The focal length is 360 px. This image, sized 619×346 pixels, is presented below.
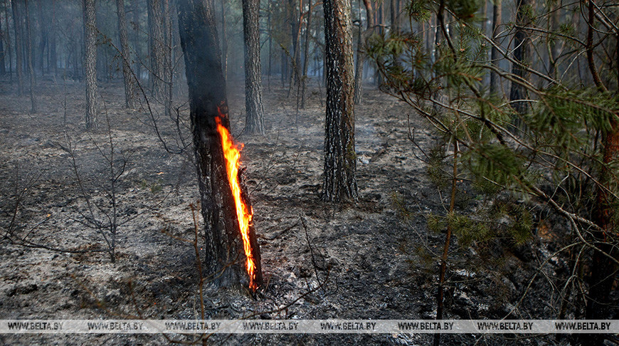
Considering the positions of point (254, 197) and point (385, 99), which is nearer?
point (254, 197)

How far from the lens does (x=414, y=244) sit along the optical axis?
5125mm

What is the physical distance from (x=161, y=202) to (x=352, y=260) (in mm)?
3618

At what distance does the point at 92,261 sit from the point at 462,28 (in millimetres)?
4790

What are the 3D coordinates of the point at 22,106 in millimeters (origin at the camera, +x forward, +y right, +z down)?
(15711, -12568, -2912)

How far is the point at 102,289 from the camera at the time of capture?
12.8 feet

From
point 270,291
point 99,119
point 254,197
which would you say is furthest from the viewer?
point 99,119

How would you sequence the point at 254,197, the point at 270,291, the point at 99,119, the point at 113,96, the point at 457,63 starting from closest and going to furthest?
1. the point at 457,63
2. the point at 270,291
3. the point at 254,197
4. the point at 99,119
5. the point at 113,96

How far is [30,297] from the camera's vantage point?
3.75 meters

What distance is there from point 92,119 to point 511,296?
12591 millimetres

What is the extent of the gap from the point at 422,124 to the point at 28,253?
5027 millimetres

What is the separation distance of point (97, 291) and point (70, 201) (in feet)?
10.5

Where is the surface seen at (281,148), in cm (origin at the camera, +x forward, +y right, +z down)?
(1002, -78, -69)

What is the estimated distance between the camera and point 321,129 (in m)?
12.8

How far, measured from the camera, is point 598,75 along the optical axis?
105 inches

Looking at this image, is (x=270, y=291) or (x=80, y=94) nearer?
(x=270, y=291)

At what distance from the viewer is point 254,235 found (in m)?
3.98

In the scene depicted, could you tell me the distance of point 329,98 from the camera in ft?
20.1

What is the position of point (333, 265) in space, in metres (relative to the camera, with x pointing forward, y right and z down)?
(4.59, 0.31, 1.18)

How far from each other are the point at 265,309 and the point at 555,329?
9.70ft

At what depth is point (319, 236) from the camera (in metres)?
5.30

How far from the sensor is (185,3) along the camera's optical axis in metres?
3.49

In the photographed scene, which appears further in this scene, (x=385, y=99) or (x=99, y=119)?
(x=385, y=99)
